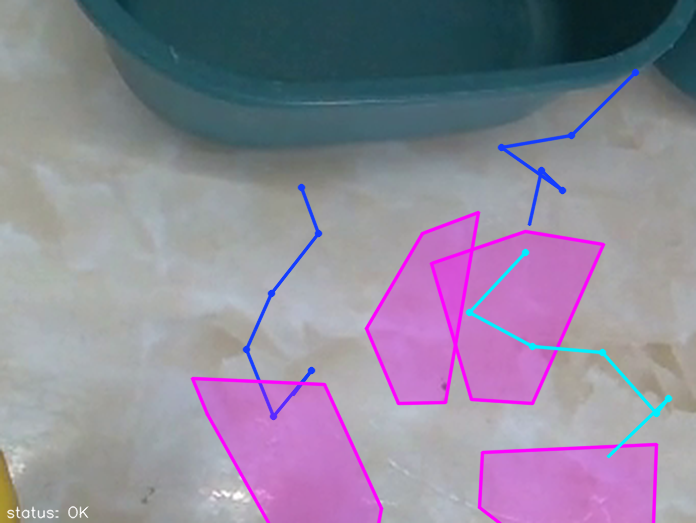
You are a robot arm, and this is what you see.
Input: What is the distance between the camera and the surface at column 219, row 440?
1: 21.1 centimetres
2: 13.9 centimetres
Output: 1
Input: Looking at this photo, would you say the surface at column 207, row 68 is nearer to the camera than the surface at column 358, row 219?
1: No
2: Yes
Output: 2
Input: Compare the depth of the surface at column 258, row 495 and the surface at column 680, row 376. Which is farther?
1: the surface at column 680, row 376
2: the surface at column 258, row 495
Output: 1
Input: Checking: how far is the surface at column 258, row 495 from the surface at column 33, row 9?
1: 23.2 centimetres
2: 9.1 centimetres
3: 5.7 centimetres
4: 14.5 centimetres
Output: 4
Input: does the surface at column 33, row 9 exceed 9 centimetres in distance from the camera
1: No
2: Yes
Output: 2
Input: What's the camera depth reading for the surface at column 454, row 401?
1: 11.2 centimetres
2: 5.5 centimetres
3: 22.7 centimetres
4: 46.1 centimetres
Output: 3
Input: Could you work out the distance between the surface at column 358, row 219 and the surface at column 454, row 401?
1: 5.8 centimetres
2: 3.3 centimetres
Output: 1
